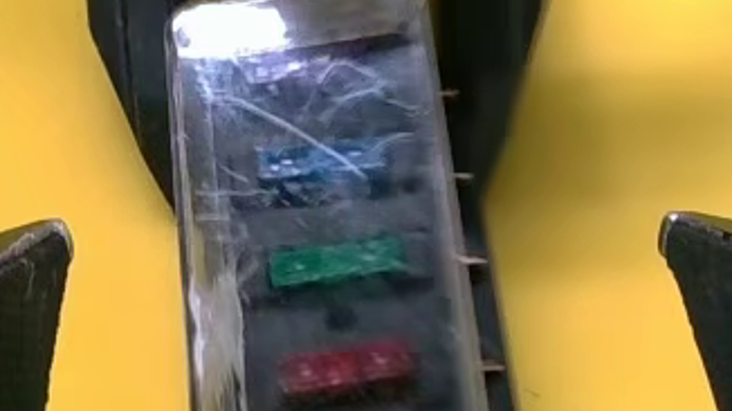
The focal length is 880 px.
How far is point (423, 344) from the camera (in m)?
0.126
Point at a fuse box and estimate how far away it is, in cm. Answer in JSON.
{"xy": [346, 378], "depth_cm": 12.4}
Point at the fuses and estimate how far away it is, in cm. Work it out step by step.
Pixel: (337, 261)
Endpoints: (271, 272), (400, 254)
Apparent span = √((400 - 271)² + (272 - 254)²) = 130 px
Actual span ≈ 1.9 cm
Depth = focal length · actual span / apparent span = 880 · 1.9 / 130 = 12.9 cm
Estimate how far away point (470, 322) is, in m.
0.129
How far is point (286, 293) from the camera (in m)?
0.128
